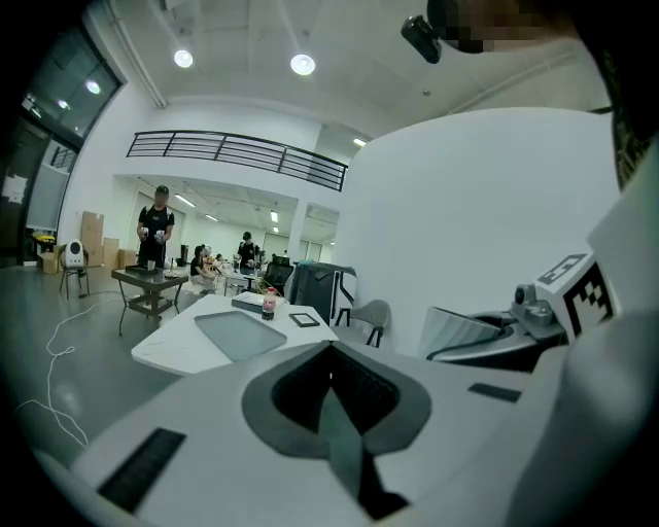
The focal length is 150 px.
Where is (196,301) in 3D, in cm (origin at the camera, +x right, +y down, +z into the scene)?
(-243.8, 65.7, 227.9)

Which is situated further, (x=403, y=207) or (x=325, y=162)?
(x=325, y=162)

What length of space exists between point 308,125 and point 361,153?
76.31 inches

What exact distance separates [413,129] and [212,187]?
437.3 cm

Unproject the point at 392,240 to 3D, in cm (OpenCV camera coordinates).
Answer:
(70.0, -27.7, 165.3)

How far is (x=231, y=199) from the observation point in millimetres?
3784

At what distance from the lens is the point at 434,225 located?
46.26 inches

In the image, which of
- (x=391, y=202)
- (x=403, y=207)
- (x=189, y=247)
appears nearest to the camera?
(x=403, y=207)

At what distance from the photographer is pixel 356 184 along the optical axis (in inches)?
110.48

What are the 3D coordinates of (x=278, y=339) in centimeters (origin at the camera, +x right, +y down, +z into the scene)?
(-19.8, 28.5, 54.8)

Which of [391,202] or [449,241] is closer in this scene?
[449,241]

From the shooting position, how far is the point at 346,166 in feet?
11.404

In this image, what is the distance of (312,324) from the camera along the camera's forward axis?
2.457ft

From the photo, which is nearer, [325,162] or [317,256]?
[325,162]

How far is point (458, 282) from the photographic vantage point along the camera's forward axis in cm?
90.9

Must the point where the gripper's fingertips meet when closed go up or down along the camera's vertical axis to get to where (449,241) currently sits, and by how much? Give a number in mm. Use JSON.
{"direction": "up", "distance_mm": 238}

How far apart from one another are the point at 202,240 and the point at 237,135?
4269 mm

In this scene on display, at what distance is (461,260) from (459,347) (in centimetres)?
117.0

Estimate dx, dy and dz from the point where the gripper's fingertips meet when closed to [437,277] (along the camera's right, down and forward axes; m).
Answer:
(0.837, 0.044, 0.975)

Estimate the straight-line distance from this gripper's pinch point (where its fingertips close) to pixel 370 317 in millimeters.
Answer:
1607

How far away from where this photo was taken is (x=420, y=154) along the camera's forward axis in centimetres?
136.9

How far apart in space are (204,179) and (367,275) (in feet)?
12.275

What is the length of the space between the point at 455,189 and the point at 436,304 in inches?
37.16

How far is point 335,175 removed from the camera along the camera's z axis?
135.13 inches

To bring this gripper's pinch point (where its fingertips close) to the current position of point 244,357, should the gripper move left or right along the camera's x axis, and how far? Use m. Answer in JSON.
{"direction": "left", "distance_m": 0.262}

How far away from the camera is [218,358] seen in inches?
13.60

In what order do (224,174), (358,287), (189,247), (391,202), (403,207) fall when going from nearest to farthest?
(403,207)
(391,202)
(358,287)
(224,174)
(189,247)
